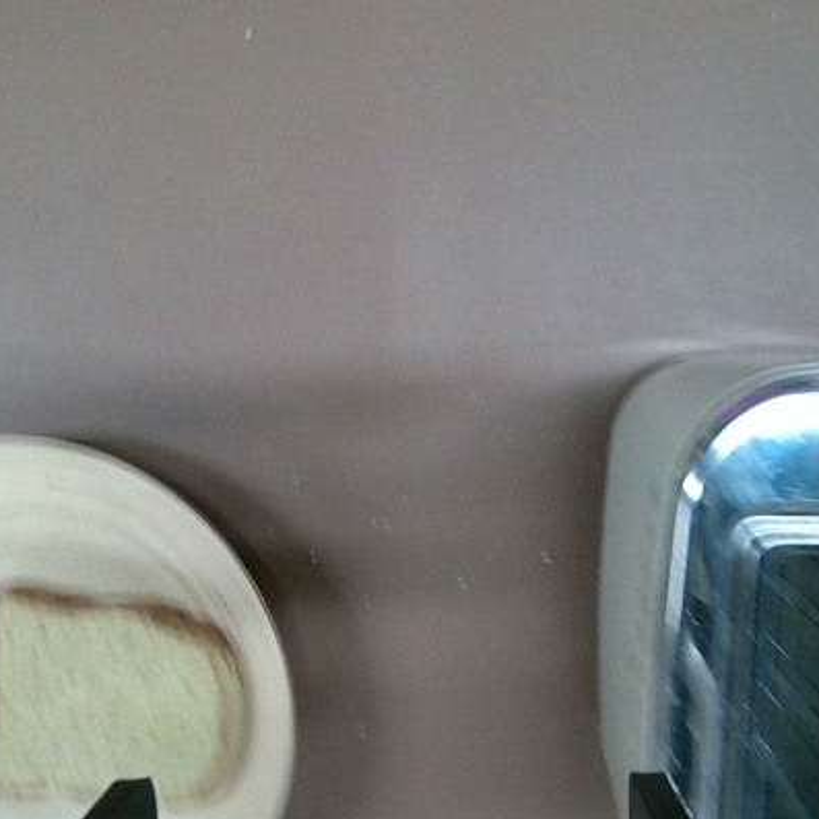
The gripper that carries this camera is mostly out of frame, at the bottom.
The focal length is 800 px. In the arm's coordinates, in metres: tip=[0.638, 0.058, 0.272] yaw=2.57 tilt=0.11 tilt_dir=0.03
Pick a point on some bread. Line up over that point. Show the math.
Bread: at (108, 690)
Where the gripper would land: (468, 518)
Gap right in the picture ≈ -0.197 m
Gap up in the picture ≈ -0.092 m
Picture right, in the arm's axes = (cos(yaw), sin(yaw)) = (cos(2.57), sin(2.57)) = (-0.841, 0.541)
Picture up, in the arm's axes = (-sin(yaw), cos(yaw)) = (-0.541, -0.841)
Move = gap right × picture right + gap up × picture up = -0.197 × (-0.841, 0.541) + (-0.092) × (-0.541, -0.841) = (0.215, -0.029) m
New position = tip + move = (0.638, 0.058) + (0.215, -0.029) = (0.853, 0.029) m
Distance to move = √(0.215² + (-0.029)²) = 0.217 m
Already lined up (within 0.02 m)? 0.217 ≥ 0.02, so no
